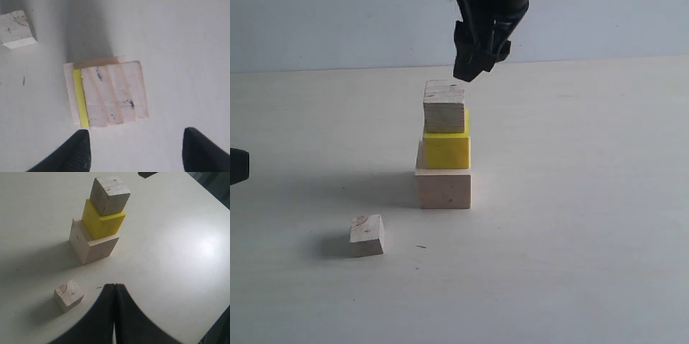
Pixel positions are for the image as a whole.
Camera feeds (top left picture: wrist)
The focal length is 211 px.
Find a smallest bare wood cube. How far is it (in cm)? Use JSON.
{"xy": [15, 28], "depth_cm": 30.7}
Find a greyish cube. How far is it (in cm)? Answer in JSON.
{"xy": [114, 93], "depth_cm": 17.8}
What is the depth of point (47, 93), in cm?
34.8
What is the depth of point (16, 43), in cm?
31.5
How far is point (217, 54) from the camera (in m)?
0.427
